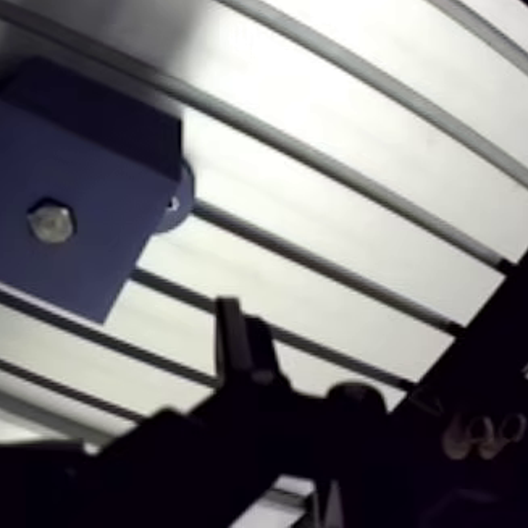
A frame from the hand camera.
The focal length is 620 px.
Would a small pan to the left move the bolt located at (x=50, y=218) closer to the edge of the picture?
no
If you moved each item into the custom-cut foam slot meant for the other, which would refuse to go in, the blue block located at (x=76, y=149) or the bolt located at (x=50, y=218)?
the blue block
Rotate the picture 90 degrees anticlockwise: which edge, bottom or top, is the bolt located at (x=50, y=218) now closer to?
bottom
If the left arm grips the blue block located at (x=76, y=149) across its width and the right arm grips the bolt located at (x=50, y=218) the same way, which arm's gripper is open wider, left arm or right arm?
left arm
